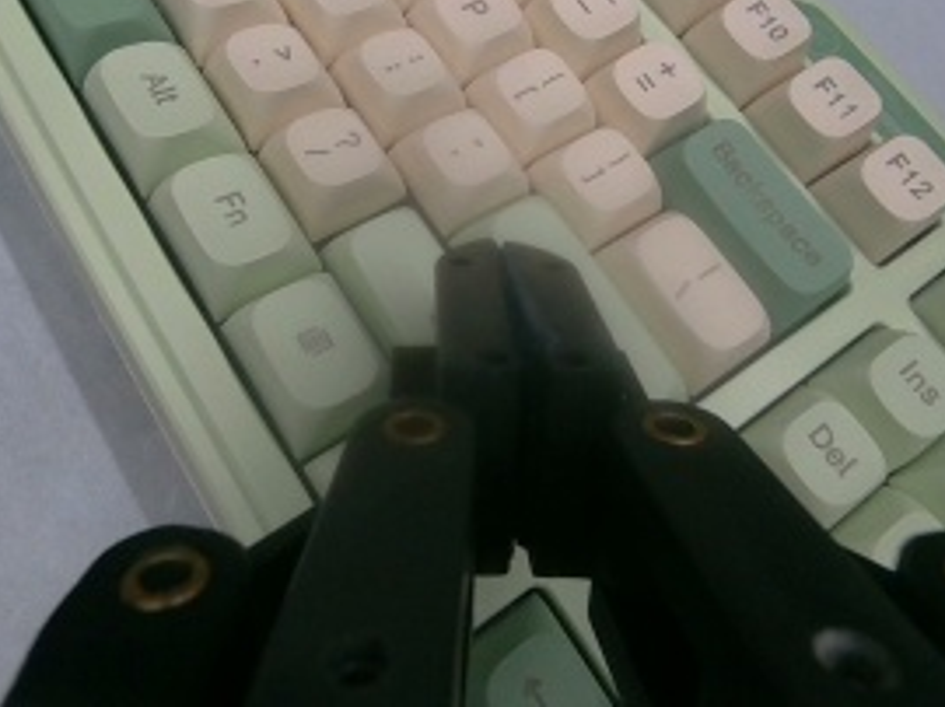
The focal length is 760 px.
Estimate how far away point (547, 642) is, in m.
0.09
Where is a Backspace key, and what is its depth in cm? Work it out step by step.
Position in the image: (754, 218)
Edge pixels: (689, 134), (820, 306)
Span in pixels = √((820 - 689)² + (306 - 134)²) = 216 px
Actual span ≈ 3.5 cm
Distance from the camera = focal length · actual span / span in pixels = 760 · 3.5 / 216 = 12.3 cm
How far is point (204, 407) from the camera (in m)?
0.10
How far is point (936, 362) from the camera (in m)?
0.12
